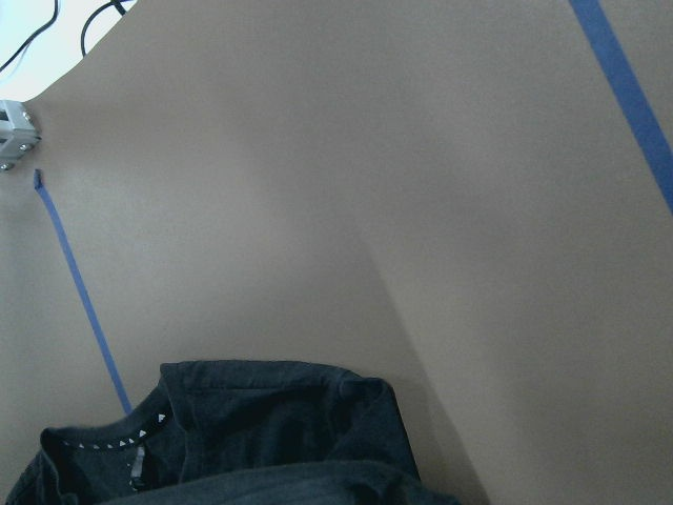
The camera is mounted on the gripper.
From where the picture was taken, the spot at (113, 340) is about 38.9 centimeters away.
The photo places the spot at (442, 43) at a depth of 24.6 centimeters.
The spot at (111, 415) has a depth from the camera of 39.8 centimeters.
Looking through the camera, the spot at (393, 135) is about 26.4 centimeters away.
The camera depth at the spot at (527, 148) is 23.4 centimeters.
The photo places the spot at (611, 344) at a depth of 22.7 centimeters.
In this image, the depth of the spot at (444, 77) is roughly 24.8 centimeters.
